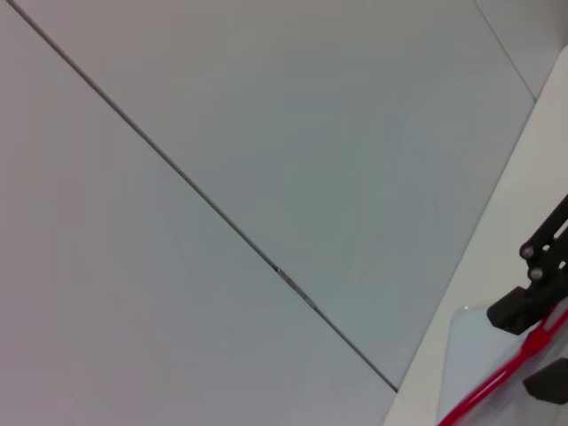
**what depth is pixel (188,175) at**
387 mm

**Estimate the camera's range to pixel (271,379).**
417 mm

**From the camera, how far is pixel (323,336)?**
447 mm

